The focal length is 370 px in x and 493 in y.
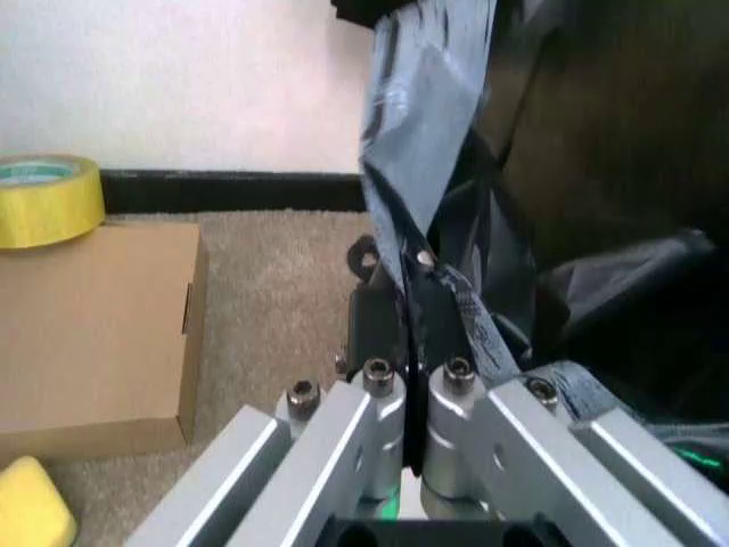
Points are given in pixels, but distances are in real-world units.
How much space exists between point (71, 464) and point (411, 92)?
15.05 inches

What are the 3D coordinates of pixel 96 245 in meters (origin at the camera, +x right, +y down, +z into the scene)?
(-0.283, -0.023, 0.389)

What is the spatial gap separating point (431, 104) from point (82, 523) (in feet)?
1.221

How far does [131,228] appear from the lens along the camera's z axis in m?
0.410

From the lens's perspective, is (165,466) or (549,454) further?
(165,466)

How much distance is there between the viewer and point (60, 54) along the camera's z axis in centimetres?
38.2

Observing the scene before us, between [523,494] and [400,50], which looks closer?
[523,494]

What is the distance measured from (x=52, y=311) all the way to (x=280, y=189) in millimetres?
281

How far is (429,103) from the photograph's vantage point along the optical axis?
0.136m

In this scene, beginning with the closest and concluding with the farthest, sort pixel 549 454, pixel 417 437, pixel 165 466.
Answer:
pixel 549 454 → pixel 417 437 → pixel 165 466

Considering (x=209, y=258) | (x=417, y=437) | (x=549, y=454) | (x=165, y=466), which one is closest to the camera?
(x=549, y=454)

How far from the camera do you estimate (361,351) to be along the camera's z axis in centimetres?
9.9

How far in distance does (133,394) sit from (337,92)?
0.337m

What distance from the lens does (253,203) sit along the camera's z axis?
0.533 metres

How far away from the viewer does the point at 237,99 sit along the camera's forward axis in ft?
1.471

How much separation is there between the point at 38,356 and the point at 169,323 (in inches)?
4.08

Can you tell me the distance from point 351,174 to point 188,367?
302 mm

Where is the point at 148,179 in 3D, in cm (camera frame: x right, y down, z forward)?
(-27.9, -9.3, 47.9)

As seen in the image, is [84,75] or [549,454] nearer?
[549,454]

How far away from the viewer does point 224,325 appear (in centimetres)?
43.5

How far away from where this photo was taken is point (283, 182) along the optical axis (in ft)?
1.726

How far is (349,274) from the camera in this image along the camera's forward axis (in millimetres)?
517

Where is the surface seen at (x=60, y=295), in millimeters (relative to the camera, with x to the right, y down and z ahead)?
(-291, 15, 353)
